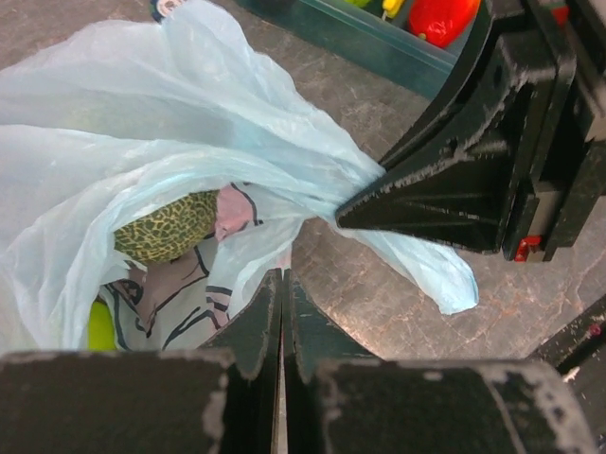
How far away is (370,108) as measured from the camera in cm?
39.4

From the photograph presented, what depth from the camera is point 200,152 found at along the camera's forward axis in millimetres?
191

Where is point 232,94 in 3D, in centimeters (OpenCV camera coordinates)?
(-3.3, -6.2, 18.9)

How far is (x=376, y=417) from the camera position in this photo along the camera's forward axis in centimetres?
3.0

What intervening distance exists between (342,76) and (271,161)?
0.769 feet

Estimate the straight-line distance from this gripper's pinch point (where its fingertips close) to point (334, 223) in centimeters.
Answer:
8.1

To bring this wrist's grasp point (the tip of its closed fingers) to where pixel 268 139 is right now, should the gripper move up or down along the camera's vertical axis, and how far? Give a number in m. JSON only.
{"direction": "up", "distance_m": 0.060}

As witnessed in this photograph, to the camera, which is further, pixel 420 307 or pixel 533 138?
pixel 420 307

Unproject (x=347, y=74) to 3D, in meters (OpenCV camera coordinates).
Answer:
(0.042, -0.147, 0.397)

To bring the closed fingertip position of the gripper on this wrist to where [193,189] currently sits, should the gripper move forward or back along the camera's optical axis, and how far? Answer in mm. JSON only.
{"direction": "forward", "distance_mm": 50}

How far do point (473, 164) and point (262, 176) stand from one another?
0.303 ft

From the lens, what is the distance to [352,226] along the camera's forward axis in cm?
21.7

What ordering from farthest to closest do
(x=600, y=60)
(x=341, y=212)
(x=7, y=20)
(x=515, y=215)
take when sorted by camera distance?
(x=7, y=20), (x=341, y=212), (x=515, y=215), (x=600, y=60)

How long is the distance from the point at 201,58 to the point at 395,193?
0.110m

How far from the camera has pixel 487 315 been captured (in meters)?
0.371

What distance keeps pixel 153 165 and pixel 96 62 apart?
0.215 ft

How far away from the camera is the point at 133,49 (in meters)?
0.198

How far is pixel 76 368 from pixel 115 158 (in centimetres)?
19.1

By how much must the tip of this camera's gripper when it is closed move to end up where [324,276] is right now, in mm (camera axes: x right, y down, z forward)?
(25, 23, 203)

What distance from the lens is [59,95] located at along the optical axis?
21.7 centimetres

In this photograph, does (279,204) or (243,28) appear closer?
(279,204)

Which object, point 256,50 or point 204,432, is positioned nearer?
point 204,432

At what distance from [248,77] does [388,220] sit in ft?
0.319

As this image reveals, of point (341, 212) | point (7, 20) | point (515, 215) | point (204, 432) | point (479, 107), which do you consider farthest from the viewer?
point (7, 20)

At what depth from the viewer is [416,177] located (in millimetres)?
179

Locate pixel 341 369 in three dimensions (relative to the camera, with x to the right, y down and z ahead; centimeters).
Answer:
(0.3, 1.1, 3.3)

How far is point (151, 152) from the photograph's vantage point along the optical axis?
199 millimetres
